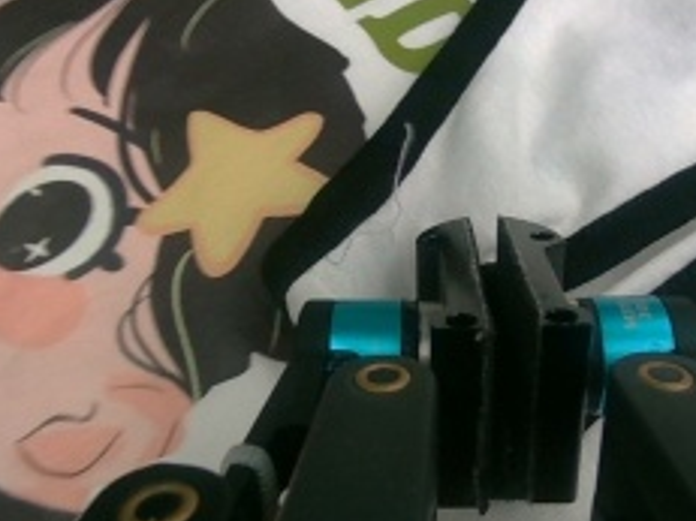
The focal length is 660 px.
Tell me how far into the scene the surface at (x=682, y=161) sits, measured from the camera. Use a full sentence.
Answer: Measured from the camera, the surface at (x=682, y=161) is 12.3 cm away.
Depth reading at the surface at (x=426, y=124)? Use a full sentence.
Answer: The surface at (x=426, y=124) appears at a camera distance of 13.0 cm.
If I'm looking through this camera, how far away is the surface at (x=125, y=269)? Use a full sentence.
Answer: The z-distance from the camera to the surface at (x=125, y=269) is 12.0 cm.
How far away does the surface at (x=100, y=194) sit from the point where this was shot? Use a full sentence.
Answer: The camera is separated from the surface at (x=100, y=194) by 12.7 cm.
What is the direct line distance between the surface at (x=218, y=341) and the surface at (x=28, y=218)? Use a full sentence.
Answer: Measured point to point, the surface at (x=218, y=341) and the surface at (x=28, y=218) are 4.4 cm apart.
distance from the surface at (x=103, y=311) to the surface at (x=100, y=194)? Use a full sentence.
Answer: The segment joining the surface at (x=103, y=311) and the surface at (x=100, y=194) has a length of 2.4 cm.
